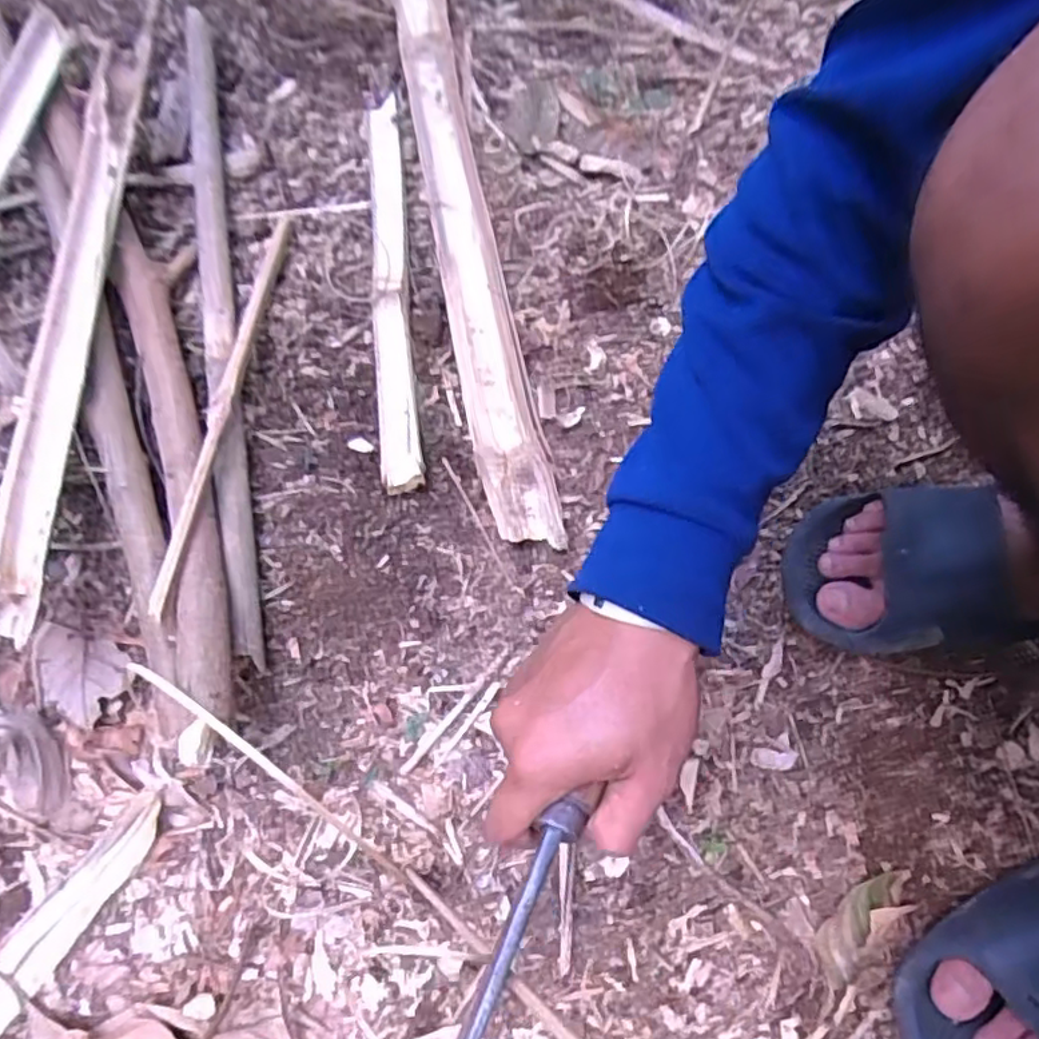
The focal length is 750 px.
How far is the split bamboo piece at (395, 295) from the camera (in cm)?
57.5
